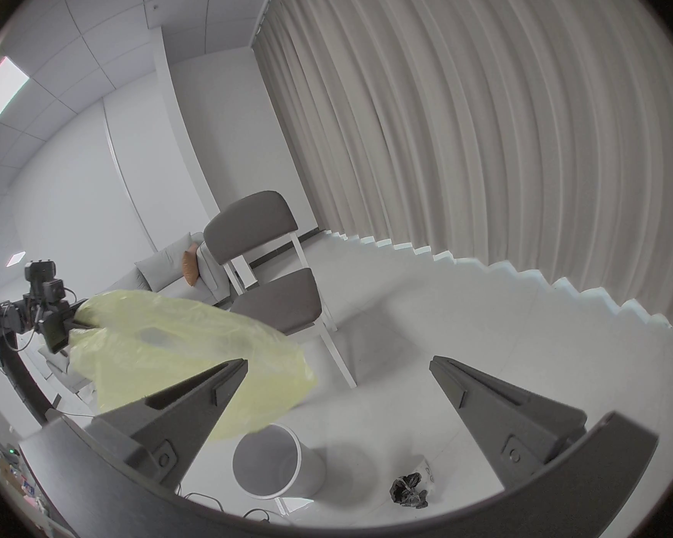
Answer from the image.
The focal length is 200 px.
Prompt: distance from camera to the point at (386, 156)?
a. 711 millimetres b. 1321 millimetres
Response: b.

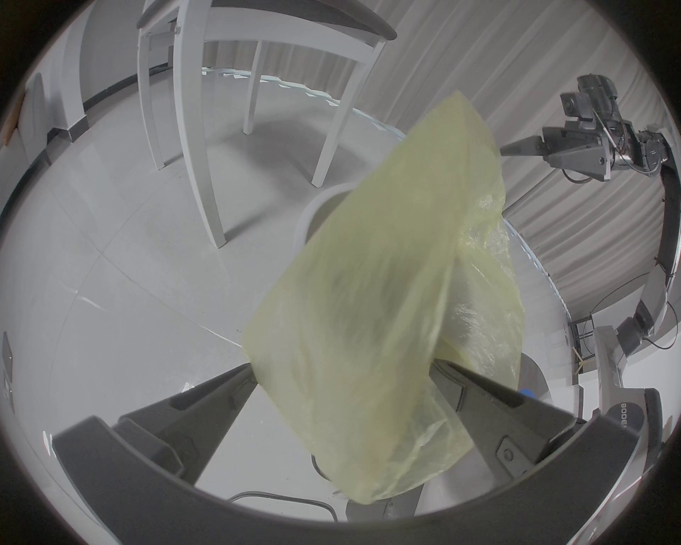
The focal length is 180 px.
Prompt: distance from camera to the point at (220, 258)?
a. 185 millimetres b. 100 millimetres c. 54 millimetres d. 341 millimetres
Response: d.

